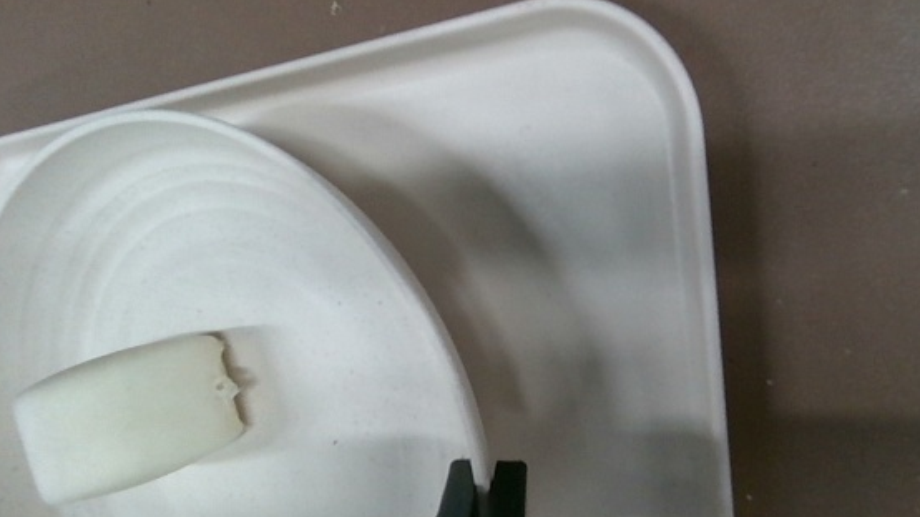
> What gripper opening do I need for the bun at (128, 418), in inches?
1.4 inches
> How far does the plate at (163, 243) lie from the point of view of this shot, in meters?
0.186 meters
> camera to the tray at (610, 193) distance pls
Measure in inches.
6.1 inches
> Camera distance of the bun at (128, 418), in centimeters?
17.2 centimeters
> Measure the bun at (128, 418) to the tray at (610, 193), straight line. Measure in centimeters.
14.1 centimeters
